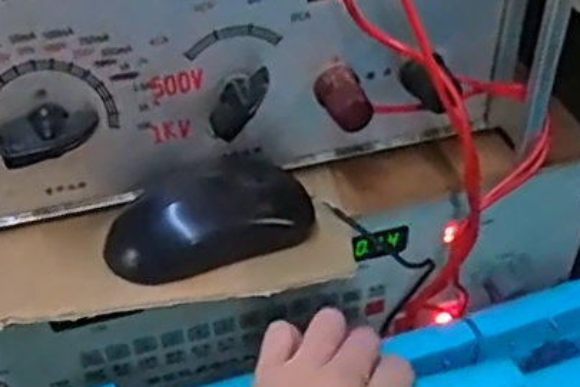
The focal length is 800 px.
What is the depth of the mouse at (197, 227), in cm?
43.0
